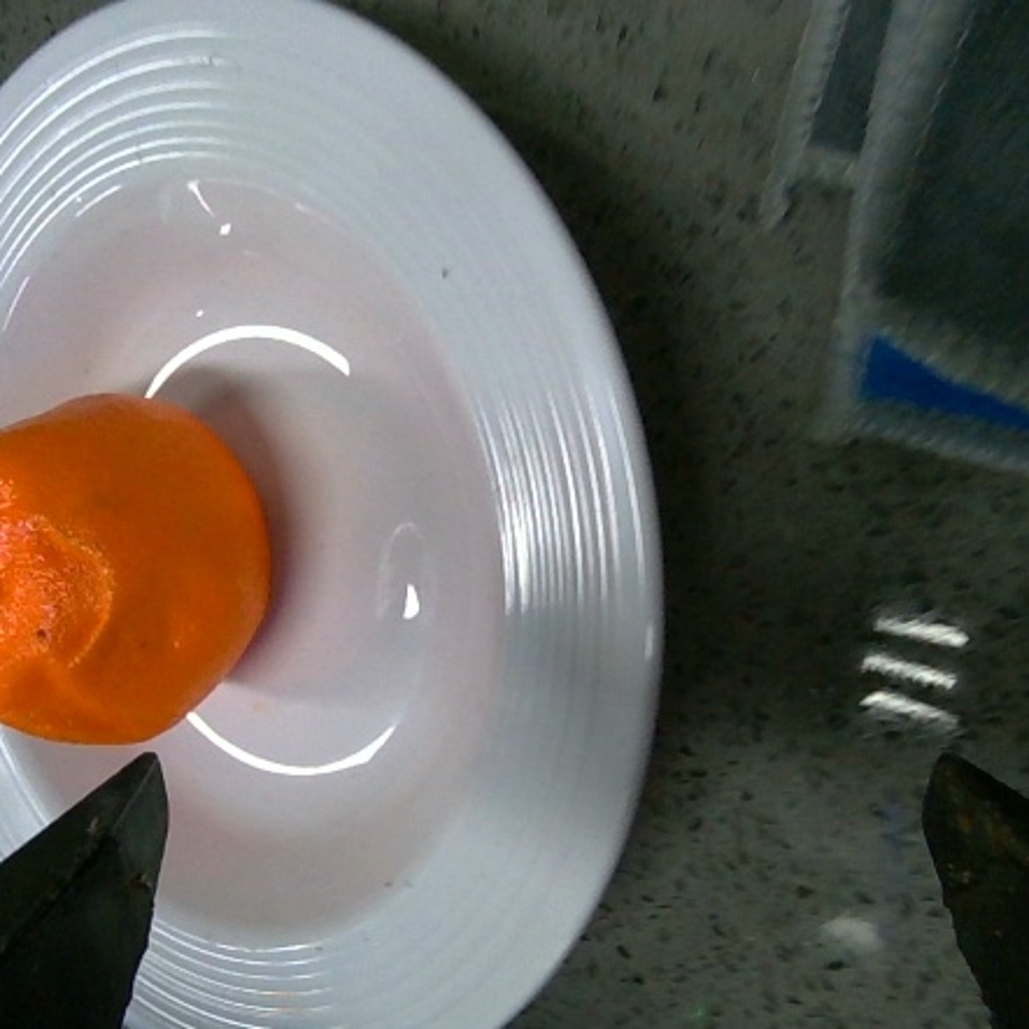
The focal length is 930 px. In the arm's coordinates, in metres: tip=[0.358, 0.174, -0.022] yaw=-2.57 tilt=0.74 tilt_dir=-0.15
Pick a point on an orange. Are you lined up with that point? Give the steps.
Orange: pixel (89, 571)
Going straight down, the gripper lands at: (665, 711)
Offset right in the image ≈ -0.101 m
Offset up in the image ≈ 0.017 m
Image right, in the arm's axes = (cos(yaw), sin(yaw)) = (cos(-2.57), sin(-2.57)) = (-0.841, -0.541)
Image up, in the arm's axes = (-sin(yaw), cos(yaw)) = (0.541, -0.841)
Move = offset right × image right + offset up × image up = -0.101 × (-0.841, -0.541) + 0.017 × (0.541, -0.841) = (0.094, 0.040) m
New position = tip + move = (0.358, 0.174) + (0.094, 0.040) = (0.452, 0.214) m
Length of the move = √(0.094² + 0.040²) = 0.102 m
Lined up (within 0.02 m)? 0.102 ≥ 0.02, so no
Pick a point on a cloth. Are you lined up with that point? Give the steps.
Cloth: pixel (1011, 231)
Going straight down, the gripper lands at: (665, 711)
Offset right in the image ≈ 0.040 m
Offset up in the image ≈ 0.066 m
Image right, in the arm's axes = (cos(yaw), sin(yaw)) = (cos(-2.57), sin(-2.57)) = (-0.841, -0.541)
Image up, in the arm's axes = (-sin(yaw), cos(yaw)) = (0.541, -0.841)
Move = offset right × image right + offset up × image up = 0.040 × (-0.841, -0.541) + 0.066 × (0.541, -0.841) = (0.002, -0.077) m
New position = tip + move = (0.358, 0.174) + (0.002, -0.077) = (0.360, 0.097) m
Length of the move = √(0.002² + (-0.077)²) = 0.077 m
Lined up (within 0.02 m)? 0.077 ≥ 0.02, so no
